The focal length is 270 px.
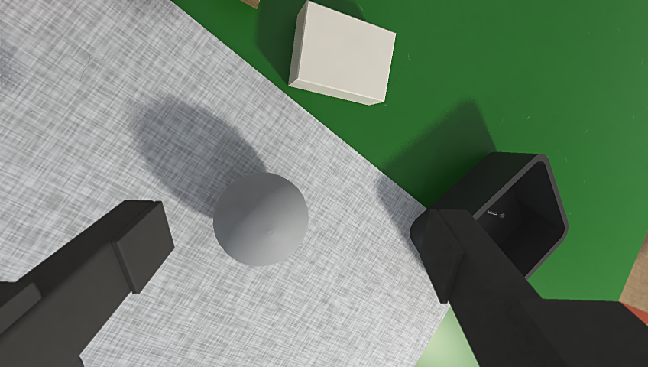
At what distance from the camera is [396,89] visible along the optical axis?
216mm

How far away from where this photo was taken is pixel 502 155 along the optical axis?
246 millimetres

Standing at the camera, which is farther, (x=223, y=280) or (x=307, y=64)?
(x=223, y=280)

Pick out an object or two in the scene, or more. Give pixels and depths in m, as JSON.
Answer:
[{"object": "box", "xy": [340, 55], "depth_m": 0.172}, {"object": "bolt", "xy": [495, 213], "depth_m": 0.265}, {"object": "tray", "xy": [521, 206], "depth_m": 0.279}, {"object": "ball", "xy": [260, 219], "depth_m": 0.136}]

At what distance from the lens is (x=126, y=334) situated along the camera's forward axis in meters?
0.171

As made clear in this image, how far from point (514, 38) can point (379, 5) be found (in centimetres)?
14.6

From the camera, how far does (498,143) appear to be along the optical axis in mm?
266

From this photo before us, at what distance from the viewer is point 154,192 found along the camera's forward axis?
165mm

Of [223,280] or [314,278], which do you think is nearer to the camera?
[223,280]

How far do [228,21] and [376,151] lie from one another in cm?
13.5

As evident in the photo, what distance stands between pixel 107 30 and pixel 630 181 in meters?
0.578

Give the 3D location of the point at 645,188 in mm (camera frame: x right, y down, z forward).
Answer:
(452, 7, 382)

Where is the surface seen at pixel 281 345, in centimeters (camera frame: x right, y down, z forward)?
(-3.3, 12.7, 21.2)

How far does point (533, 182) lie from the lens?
0.248 m

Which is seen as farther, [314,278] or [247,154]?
[314,278]

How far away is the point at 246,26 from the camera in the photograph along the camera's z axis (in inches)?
6.73

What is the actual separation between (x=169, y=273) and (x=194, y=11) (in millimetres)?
161

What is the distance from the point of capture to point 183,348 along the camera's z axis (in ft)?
0.607
